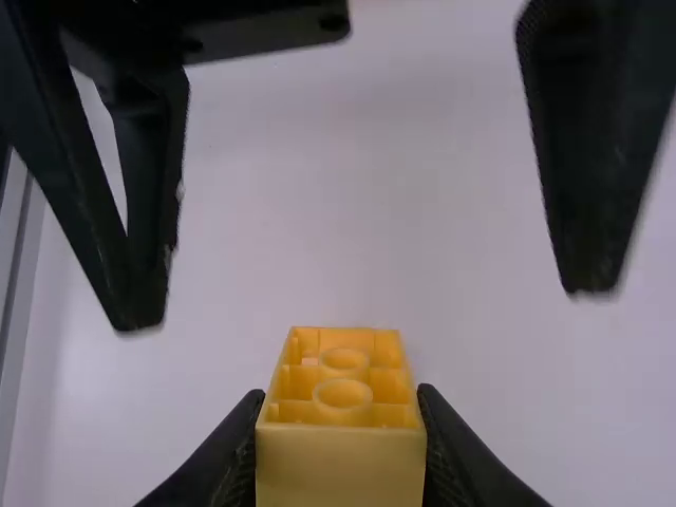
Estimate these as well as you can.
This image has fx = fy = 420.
How far are the pincers' tips from the small yellow block seen at 341,464?
2.1 centimetres

